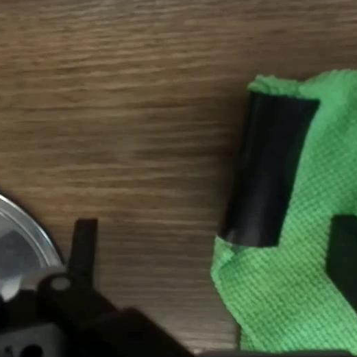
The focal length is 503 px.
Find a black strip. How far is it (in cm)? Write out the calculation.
Location: (268, 169)
Edges: (252, 246), (285, 95)
Size in pixels = √((285 - 252)² + (246 - 95)²) = 155 px
Actual size ≈ 5.4 cm
Depth = focal length · actual size / size in pixels = 503 · 5.4 / 155 = 17.5 cm
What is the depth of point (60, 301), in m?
0.110
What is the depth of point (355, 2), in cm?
16.7
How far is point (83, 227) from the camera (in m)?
0.148
